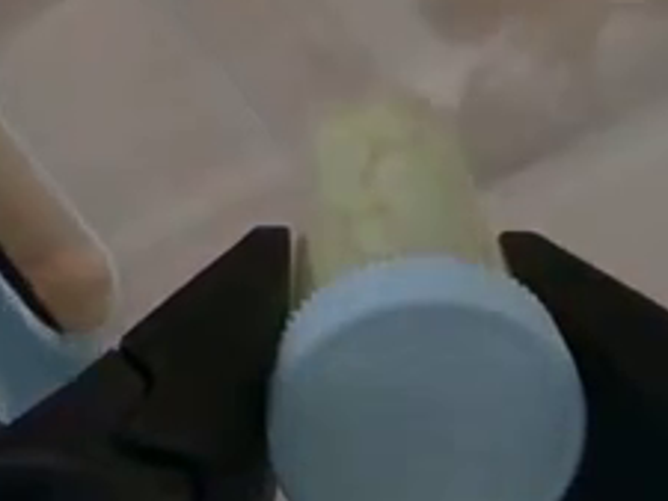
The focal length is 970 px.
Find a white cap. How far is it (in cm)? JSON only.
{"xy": [426, 386], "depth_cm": 7.5}
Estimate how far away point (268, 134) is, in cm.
19.0
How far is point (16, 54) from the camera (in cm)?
19.9
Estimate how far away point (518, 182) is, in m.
0.18
